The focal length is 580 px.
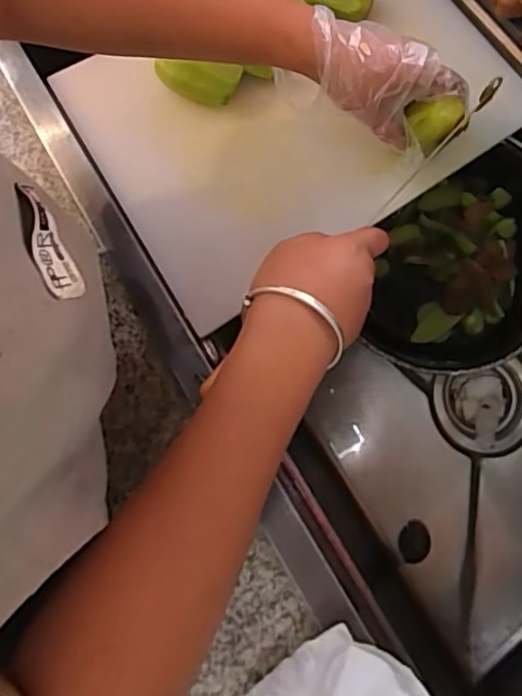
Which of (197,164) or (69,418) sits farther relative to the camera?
(197,164)

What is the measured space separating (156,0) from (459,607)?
1.964 feet

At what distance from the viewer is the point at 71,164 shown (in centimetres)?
47.2

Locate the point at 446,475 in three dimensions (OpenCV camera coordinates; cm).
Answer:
(19.5, 11.8, 63.8)

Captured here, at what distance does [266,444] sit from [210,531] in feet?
0.149

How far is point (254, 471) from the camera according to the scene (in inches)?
13.02

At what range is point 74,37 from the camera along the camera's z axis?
340mm

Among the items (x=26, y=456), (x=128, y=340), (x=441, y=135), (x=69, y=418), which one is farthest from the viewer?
(x=128, y=340)

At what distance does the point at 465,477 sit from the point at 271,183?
14.52 inches

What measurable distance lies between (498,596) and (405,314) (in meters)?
0.280

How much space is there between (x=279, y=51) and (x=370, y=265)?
6.04 inches

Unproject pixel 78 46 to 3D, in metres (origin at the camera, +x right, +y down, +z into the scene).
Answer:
(-0.117, -0.192, 0.349)

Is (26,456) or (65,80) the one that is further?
(65,80)

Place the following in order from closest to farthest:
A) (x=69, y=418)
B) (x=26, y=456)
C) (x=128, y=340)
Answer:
(x=26, y=456) < (x=69, y=418) < (x=128, y=340)

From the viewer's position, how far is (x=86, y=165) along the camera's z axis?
18.67 inches

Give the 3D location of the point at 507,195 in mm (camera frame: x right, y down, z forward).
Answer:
(268, -165, 579)

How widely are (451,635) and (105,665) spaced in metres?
0.415

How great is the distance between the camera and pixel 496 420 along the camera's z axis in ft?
2.129

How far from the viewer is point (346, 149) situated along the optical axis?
1.517 feet

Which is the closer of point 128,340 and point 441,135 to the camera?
point 441,135

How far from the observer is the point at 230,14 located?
32.9cm

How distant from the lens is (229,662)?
0.437 meters

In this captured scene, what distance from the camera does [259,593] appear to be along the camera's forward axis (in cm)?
43.7
